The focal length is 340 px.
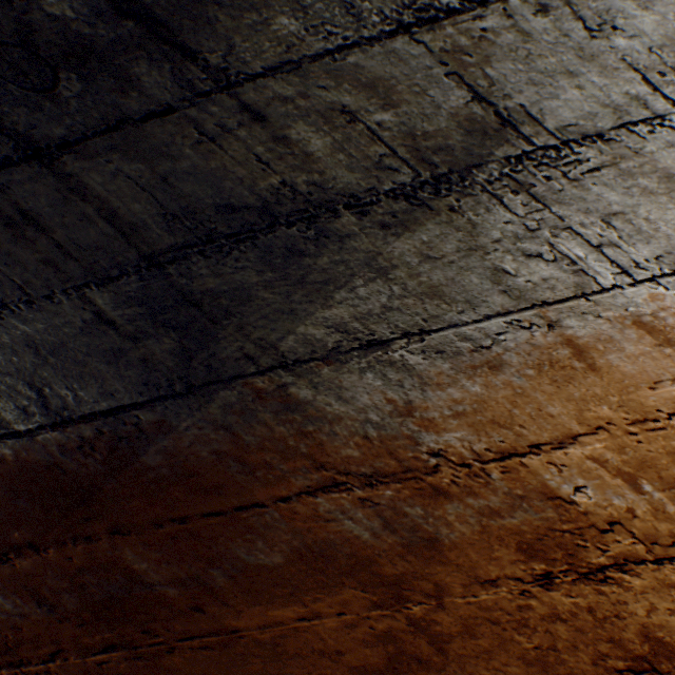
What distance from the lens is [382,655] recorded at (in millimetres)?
724

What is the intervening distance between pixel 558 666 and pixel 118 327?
115 cm

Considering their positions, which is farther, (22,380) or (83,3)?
(22,380)

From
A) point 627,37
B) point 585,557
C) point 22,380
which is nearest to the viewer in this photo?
point 627,37

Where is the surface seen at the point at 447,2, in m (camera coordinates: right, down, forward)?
(0.19, -0.59, 0.60)

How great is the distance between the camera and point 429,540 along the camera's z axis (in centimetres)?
70

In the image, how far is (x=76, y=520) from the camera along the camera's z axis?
758 millimetres

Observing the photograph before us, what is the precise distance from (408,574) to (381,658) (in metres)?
0.20

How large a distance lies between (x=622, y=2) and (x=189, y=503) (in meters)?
1.25

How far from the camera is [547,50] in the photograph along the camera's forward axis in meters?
0.60

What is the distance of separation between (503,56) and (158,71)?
2.09ft

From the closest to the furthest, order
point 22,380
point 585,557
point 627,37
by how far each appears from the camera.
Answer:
1. point 627,37
2. point 585,557
3. point 22,380

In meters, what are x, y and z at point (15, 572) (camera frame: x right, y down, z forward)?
(-0.75, 0.54, 0.78)

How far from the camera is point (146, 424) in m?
0.73

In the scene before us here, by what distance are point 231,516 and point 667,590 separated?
89 centimetres

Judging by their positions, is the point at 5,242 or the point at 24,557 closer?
the point at 5,242

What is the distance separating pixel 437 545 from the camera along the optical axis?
696 millimetres

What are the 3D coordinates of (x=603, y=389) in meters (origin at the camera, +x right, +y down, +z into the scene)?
(0.51, 0.10, 0.65)

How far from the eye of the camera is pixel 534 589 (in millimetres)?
686

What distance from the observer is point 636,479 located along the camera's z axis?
2.14 feet

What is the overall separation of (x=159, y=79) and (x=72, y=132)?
0.68ft

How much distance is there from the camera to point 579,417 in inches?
25.7

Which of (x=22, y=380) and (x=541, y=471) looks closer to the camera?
(x=541, y=471)
